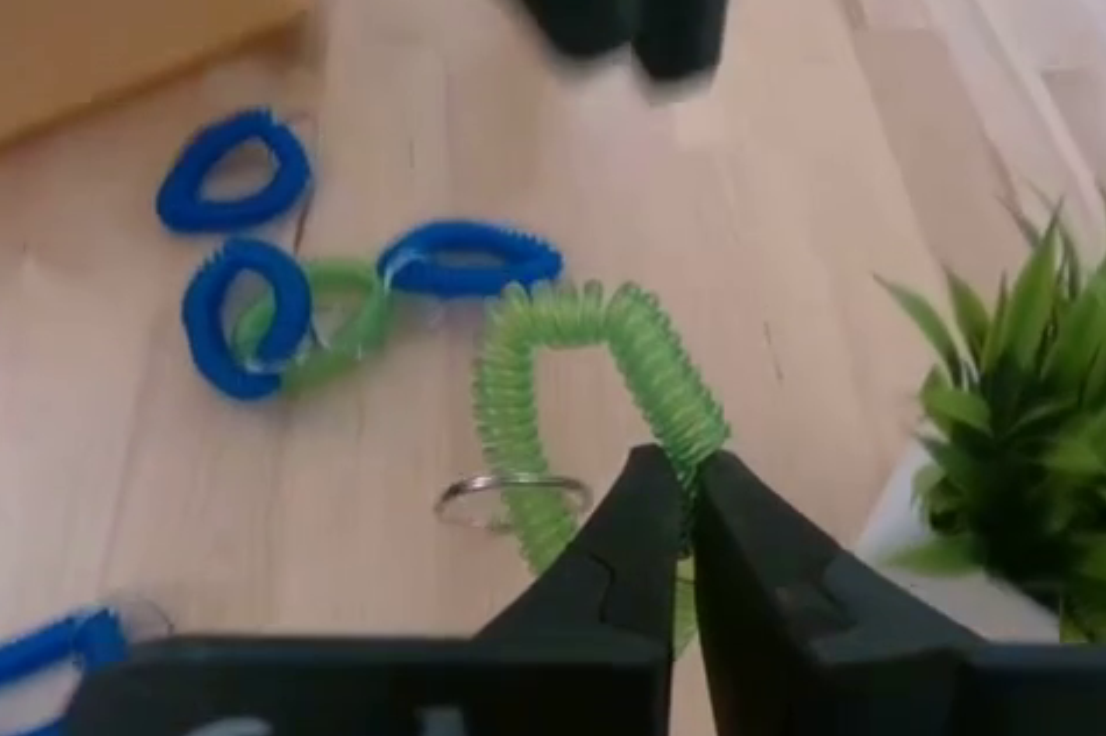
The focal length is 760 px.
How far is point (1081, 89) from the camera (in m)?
0.365
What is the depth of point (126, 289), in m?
0.248
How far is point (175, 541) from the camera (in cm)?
21.3
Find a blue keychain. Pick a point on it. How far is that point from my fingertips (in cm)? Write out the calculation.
Where the fingertips would meet: pixel (685, 502), depth ~ 10.9 cm
Blue keychain: pixel (196, 213), depth ~ 25.8 cm
Ahead = object depth - fingertip depth = 25.8 - 10.9 = 14.9 cm
Right of the fingertips ~ -15.2 cm
Down from the fingertips ~ -7.3 cm
Distance = sqrt(ahead**2 + right**2 + down**2) = sqrt(14.9**2 + (-15.2)**2 + (-7.3)**2) = 22.5 cm
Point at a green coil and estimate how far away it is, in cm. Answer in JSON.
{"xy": [557, 315], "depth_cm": 11.0}
